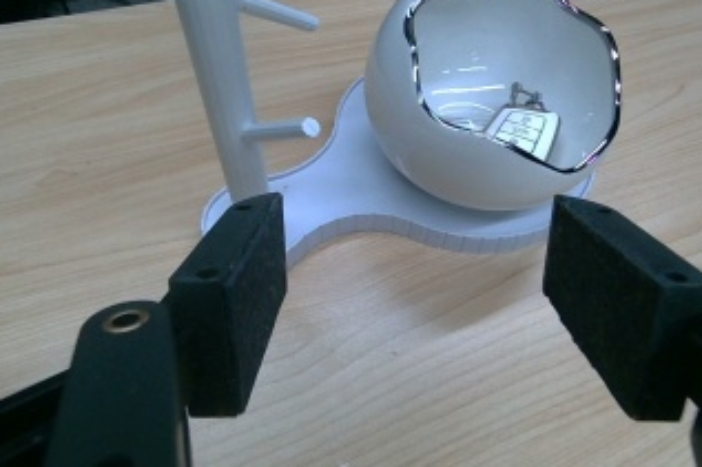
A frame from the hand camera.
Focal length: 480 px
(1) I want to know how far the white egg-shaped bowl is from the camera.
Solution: 28.4 centimetres
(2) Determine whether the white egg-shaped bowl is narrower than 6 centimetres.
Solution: nope
